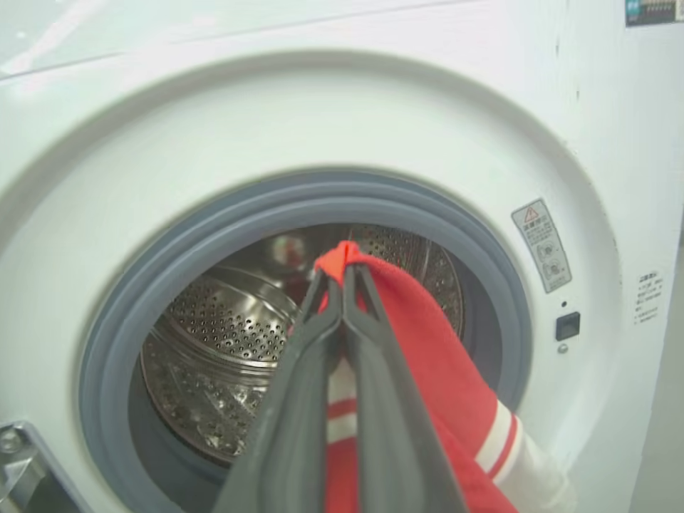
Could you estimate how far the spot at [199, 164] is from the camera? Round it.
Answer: 20 cm
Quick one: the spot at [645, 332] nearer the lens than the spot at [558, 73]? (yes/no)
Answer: No
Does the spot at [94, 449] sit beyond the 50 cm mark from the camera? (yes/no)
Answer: No
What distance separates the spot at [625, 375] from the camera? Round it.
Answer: 31 cm
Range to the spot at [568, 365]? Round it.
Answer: 31 cm
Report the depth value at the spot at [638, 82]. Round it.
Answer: 22 cm
